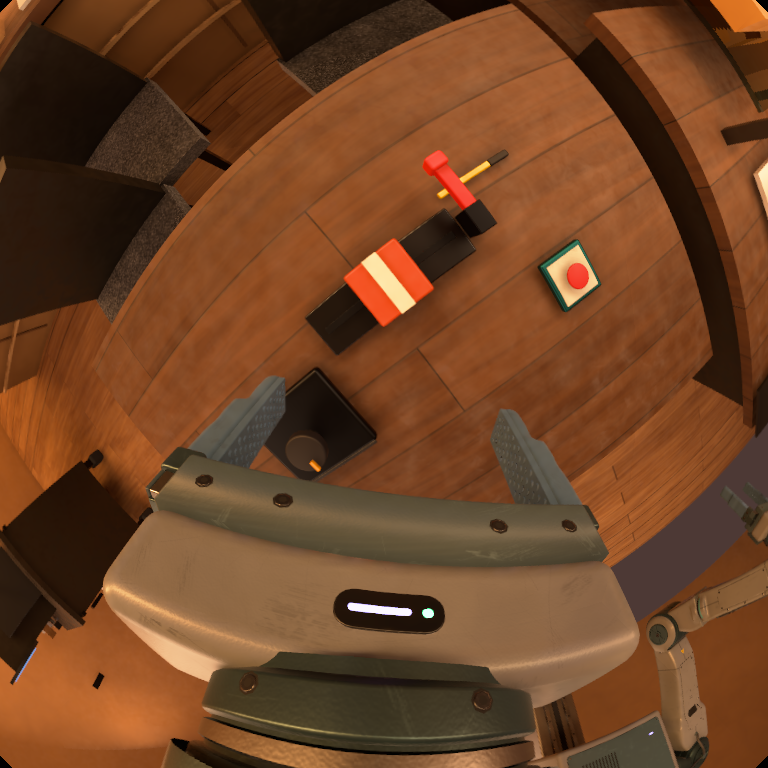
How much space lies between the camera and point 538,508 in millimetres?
74

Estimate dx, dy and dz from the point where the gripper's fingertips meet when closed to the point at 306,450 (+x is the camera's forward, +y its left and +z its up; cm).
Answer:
(32.2, 12.5, -9.0)

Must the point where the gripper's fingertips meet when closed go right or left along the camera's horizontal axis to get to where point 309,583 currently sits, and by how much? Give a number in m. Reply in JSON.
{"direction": "left", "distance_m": 0.017}

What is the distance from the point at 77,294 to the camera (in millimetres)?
633

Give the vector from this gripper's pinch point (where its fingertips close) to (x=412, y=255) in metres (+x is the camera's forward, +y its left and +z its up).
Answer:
(0.277, -0.038, 0.200)

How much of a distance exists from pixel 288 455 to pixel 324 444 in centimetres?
6.3

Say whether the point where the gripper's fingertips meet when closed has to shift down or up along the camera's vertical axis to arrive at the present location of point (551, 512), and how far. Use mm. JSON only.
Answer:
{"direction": "down", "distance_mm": 20}

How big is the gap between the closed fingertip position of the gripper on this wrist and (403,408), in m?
0.38

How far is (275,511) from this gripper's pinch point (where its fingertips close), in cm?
10.4

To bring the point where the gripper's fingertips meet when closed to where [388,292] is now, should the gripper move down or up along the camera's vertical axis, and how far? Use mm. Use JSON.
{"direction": "up", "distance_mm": 137}

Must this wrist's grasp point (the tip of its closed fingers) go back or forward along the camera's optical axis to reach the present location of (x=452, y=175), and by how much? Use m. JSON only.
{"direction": "forward", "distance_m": 0.180}

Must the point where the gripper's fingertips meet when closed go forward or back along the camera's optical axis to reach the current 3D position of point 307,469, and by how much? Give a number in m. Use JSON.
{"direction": "forward", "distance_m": 0.334}

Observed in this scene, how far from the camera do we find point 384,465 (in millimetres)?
584

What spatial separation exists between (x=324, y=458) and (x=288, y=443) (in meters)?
0.06

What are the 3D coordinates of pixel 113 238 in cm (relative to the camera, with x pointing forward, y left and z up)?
(60.9, 75.6, 40.6)

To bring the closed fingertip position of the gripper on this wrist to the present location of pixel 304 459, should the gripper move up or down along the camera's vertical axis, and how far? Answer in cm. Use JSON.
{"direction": "down", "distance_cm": 10.6}

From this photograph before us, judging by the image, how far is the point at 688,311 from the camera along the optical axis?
0.45 metres

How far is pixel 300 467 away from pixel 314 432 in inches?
2.54

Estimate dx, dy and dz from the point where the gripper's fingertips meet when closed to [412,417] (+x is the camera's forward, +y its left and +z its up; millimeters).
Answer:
(385, -45, -44)

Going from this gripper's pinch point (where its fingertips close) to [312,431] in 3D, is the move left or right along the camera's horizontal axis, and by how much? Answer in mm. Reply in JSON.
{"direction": "left", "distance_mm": 116}
